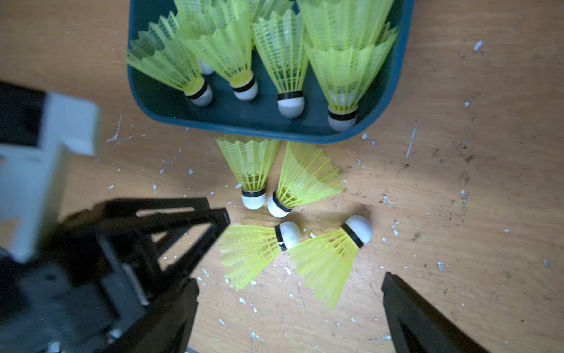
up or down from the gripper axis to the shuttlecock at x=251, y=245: down
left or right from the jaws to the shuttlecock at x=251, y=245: left
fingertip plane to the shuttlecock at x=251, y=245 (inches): 4
